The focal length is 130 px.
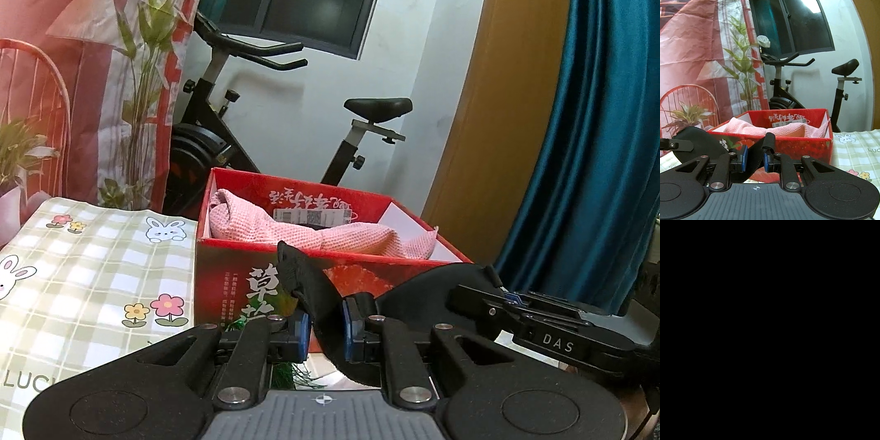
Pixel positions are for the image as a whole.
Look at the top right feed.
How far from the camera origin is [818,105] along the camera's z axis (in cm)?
130.2

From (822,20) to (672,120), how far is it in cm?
169.6

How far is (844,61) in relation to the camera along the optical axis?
3.385 feet

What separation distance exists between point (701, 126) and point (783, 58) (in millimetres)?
1186

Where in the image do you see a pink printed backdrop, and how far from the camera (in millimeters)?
(675, 58), 544 millimeters

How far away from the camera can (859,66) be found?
94.8 centimetres

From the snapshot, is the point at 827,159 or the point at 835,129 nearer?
the point at 827,159

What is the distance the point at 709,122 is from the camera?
751 millimetres

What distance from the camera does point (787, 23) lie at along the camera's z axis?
4.509 ft

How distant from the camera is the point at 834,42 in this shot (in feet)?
3.40

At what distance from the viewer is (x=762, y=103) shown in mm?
1142

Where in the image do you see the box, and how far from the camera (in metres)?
[795, 145], 0.222 metres

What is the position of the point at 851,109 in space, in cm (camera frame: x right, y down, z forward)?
(82.4, -2.0, 109.1)

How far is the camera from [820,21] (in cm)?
114.6

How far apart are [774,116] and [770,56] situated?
0.98m

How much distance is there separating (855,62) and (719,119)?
1037 mm

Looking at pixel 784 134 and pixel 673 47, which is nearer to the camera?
pixel 784 134

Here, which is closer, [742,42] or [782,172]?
[782,172]

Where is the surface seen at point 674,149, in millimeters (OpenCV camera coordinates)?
(-143, 59, 147)
